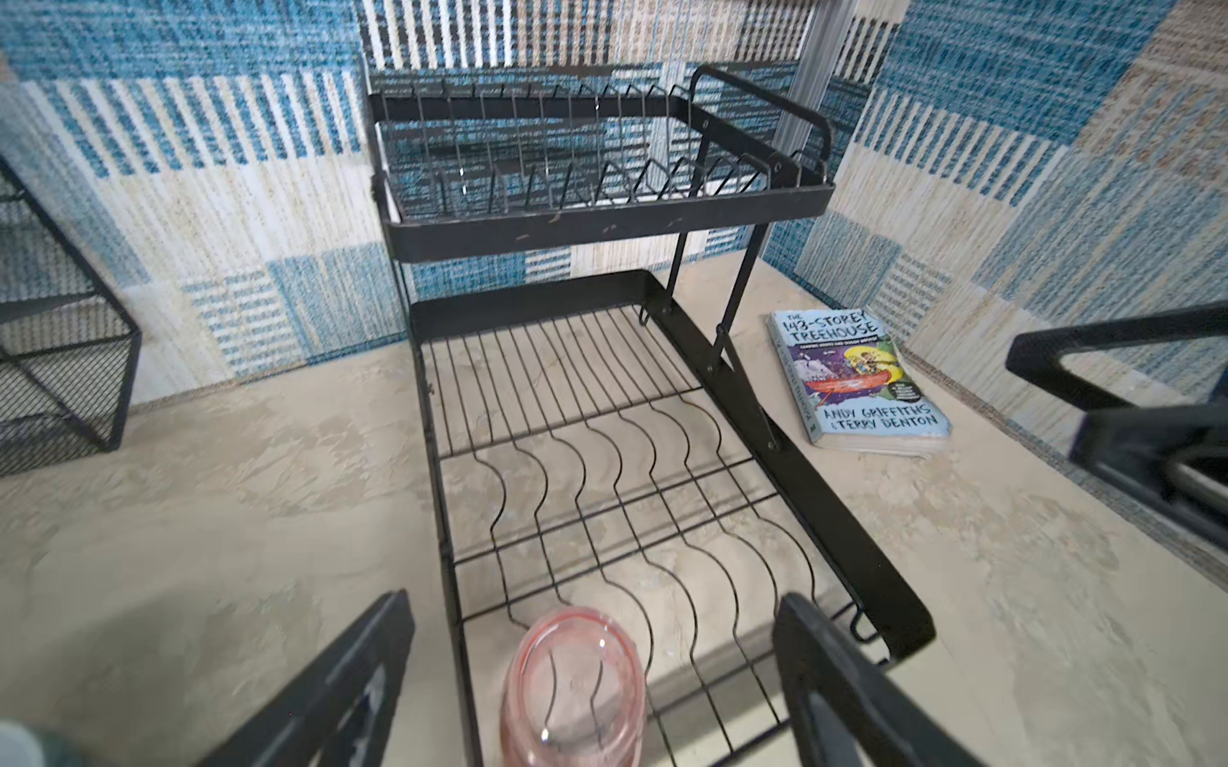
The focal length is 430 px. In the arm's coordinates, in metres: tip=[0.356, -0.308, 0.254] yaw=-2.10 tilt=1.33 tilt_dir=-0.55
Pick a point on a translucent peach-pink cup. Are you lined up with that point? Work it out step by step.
Translucent peach-pink cup: pixel (572, 690)
Where the gripper would land if lowered vertically: (566, 747)
Error right in the picture ≈ 0.002 m
Error up in the picture ≈ 0.019 m
Picture right, in the arm's axes = (cos(yaw), sin(yaw)) = (cos(-2.10), sin(-2.10)) = (-0.505, -0.863)
Picture up, in the arm's axes = (-sin(yaw), cos(yaw)) = (0.863, -0.505)
Move = error right · picture right + error up · picture up = 0.002 · (-0.505, -0.863) + 0.019 · (0.863, -0.505) = (0.015, -0.011) m
New position = tip + move = (0.356, -0.308) + (0.015, -0.011) = (0.371, -0.319) m
Distance to move = √(0.015² + (-0.011)²) = 0.019 m
Lined up (within 0.02 m)? 0.019 < 0.02, so yes
